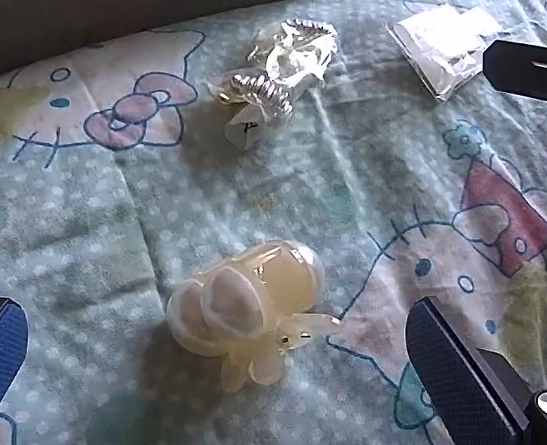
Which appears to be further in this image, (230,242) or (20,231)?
(230,242)

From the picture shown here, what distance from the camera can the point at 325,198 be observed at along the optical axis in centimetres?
16.9

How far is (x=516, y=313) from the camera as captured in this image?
0.511ft

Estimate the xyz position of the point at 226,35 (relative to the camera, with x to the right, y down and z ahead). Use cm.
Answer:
(-2.0, -8.4, 19.8)

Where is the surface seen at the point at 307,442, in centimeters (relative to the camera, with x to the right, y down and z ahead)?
(1.1, 6.2, 12.3)

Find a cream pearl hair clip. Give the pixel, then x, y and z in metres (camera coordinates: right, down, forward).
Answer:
[249,304], at (-0.005, 0.019, 0.109)

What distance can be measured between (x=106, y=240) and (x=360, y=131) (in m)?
0.109

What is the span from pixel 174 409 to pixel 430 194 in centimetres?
12.3

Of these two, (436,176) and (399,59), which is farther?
(399,59)

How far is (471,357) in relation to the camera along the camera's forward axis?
0.089m

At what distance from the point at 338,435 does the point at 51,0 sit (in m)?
0.179

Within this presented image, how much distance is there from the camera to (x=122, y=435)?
0.111 meters

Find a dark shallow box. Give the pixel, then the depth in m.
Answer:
(33, 27), 0.153 m

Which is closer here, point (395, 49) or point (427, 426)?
point (427, 426)

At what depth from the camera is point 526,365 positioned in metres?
0.146

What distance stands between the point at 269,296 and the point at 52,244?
0.224 feet

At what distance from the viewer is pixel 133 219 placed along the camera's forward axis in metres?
0.143

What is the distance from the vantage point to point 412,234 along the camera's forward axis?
16.9 cm

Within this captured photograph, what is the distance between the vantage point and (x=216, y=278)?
11.1 centimetres

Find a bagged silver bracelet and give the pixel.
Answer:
(279, 72)
